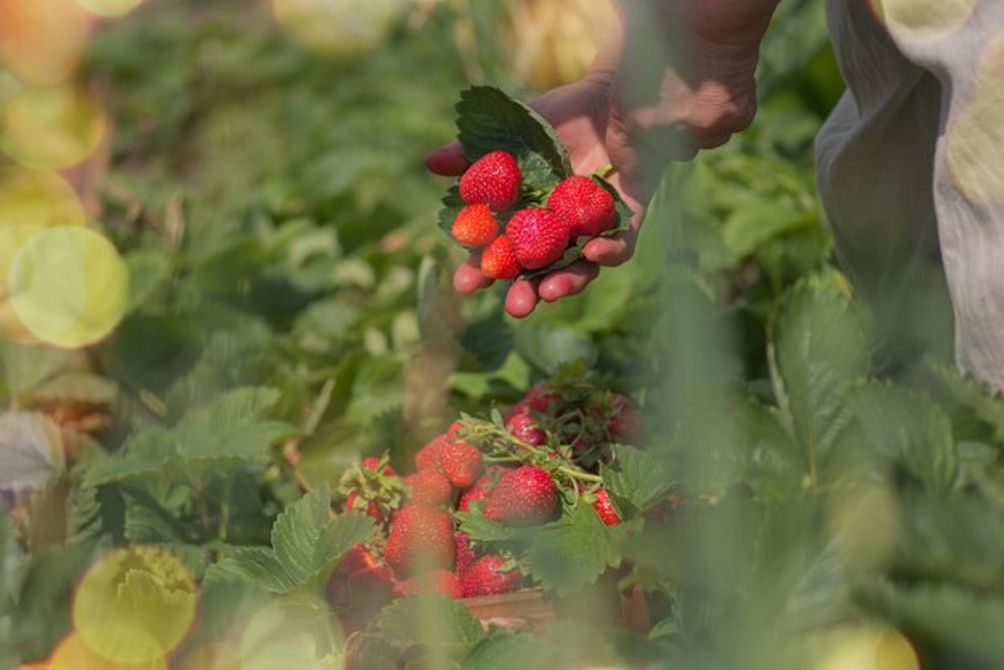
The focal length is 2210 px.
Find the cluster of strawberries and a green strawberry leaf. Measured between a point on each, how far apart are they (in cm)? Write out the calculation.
Cluster of strawberries: at (470, 488), depth: about 115.6 cm
Green strawberry leaf: at (815, 366), depth: about 115.9 cm
Offset in the image plane: about 19.2 cm
Depth offset = 115.9 - 115.6 = 0.3 cm
Straight-line distance = sqrt(offset in the image plane^2 + depth offset^2) = sqrt(19.2^2 + 0.3^2) = 19.2 cm
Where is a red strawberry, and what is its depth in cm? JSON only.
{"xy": [523, 497], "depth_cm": 109.4}
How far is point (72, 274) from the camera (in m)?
1.606
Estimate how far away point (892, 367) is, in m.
1.324
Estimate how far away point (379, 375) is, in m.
1.523
